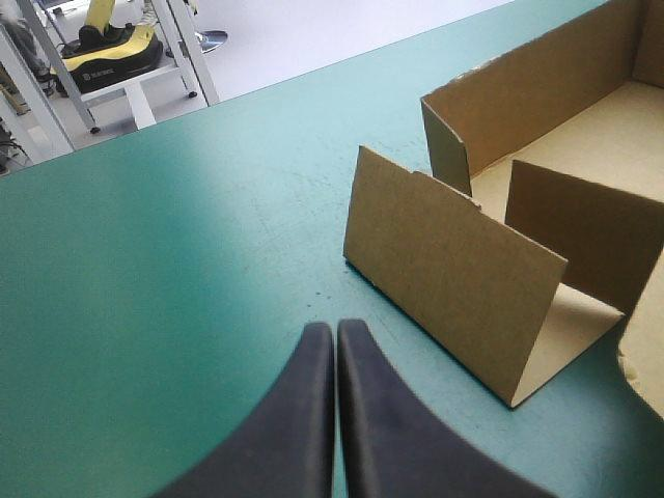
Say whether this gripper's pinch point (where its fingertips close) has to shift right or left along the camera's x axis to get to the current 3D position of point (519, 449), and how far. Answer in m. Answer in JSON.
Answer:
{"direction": "right", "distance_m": 0.104}

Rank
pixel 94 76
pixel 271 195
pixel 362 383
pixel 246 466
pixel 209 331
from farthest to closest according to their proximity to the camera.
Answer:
1. pixel 94 76
2. pixel 271 195
3. pixel 209 331
4. pixel 362 383
5. pixel 246 466

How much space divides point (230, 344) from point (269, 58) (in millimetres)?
2765

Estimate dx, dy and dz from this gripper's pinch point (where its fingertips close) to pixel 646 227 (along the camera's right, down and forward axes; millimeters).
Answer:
(175, -29, 167)

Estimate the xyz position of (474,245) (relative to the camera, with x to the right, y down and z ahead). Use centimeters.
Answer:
(8.8, 1.3, 30.8)

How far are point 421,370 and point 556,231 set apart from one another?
0.411ft

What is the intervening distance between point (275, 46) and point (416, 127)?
270.9 cm

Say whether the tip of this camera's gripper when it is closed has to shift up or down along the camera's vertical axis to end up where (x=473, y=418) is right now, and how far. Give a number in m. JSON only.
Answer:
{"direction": "down", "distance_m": 0.085}

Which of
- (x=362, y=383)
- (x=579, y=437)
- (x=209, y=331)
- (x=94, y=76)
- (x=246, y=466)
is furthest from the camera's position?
(x=94, y=76)

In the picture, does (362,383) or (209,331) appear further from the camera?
(209,331)

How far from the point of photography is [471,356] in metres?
0.329

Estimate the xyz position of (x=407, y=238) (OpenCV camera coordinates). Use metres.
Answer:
(0.055, 0.010, 0.360)

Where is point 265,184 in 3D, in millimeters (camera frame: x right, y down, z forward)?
(-69, -43, 556)

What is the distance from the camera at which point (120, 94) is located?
274.7 cm

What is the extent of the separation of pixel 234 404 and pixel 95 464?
94mm

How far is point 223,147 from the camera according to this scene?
2.091ft

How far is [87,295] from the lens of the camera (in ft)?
1.532

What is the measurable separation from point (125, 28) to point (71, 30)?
0.352m

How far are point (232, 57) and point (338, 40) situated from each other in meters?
0.636

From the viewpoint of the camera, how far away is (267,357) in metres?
0.372

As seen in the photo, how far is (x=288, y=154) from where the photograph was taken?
0.595 m

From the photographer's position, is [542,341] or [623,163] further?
[623,163]

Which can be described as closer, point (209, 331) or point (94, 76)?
point (209, 331)

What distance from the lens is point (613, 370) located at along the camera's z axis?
1.035 feet

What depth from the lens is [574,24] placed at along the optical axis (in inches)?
18.06

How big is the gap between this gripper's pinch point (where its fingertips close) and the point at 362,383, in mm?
33

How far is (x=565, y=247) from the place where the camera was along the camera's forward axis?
33.4 centimetres
